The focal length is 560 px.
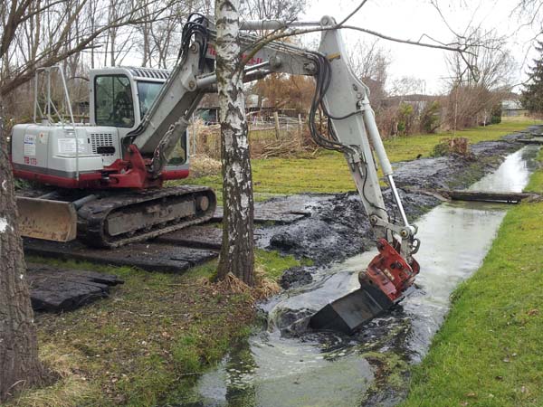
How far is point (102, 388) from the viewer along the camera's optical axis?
14.3 feet

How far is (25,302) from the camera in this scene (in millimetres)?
3967

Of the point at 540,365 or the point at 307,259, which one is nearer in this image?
the point at 540,365

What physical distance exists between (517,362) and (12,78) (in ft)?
32.6

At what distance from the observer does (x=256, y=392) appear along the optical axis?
4805 millimetres

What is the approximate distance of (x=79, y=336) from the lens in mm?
5195

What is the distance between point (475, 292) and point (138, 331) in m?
4.04

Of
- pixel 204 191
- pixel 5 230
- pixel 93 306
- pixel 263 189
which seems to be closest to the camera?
pixel 5 230

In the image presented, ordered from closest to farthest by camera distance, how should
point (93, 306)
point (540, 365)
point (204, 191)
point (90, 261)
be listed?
point (540, 365) → point (93, 306) → point (90, 261) → point (204, 191)

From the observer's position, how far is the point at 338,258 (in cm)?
895

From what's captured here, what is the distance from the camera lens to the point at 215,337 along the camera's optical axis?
556 cm

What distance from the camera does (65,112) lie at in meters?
14.1

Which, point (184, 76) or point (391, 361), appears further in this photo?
point (184, 76)

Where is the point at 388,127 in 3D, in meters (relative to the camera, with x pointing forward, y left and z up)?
(36.50, -7.67, 5.00)

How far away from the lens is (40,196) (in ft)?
29.4

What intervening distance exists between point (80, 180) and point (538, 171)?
55.8 ft

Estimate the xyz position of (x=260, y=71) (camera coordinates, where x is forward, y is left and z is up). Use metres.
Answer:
(7.42, 0.15, 1.75)

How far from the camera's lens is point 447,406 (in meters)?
4.25

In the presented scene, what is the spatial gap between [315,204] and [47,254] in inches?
230

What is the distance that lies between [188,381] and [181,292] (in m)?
1.71

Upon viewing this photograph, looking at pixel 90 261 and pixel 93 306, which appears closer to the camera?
pixel 93 306

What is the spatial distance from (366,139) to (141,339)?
3572mm

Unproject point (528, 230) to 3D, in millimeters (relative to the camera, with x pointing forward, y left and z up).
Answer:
(9781, -4497, -468)
